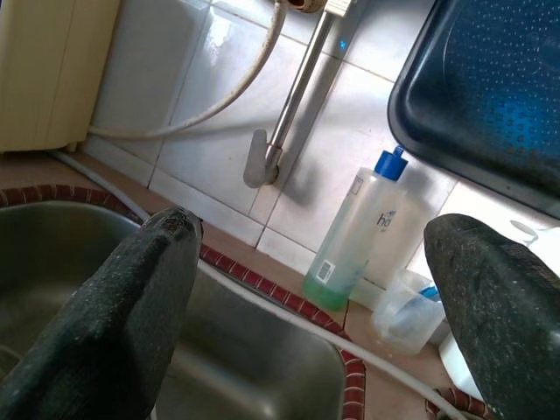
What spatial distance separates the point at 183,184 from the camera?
52.5 centimetres

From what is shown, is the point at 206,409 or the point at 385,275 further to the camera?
the point at 385,275

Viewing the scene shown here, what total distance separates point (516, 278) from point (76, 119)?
563 millimetres

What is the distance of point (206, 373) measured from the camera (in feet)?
1.470

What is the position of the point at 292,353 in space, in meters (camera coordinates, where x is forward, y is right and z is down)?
(0.408, 0.016, 0.175)

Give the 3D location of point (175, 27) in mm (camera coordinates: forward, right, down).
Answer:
(492, -147, -252)

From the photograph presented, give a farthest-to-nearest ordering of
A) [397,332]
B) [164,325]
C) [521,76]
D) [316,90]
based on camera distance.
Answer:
[316,90], [397,332], [521,76], [164,325]

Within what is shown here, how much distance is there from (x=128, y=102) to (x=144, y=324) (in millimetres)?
535

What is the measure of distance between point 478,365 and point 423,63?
1.231 ft

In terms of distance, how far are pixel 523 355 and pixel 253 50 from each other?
478 mm

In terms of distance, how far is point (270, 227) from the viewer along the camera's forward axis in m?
0.505

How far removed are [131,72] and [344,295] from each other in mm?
440

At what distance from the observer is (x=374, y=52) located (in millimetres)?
433

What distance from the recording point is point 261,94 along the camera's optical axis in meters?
0.475

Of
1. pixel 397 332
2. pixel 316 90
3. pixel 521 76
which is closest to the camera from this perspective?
pixel 521 76

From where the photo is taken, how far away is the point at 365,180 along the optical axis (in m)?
0.405

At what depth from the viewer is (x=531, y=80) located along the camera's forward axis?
0.337 m

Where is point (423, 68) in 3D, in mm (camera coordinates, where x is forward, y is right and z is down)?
(378, 158, -149)

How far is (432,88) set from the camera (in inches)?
14.83

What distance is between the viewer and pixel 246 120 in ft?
1.593

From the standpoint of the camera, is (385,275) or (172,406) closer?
(172,406)

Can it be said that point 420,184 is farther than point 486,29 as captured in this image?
Yes

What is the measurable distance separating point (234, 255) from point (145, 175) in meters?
0.196
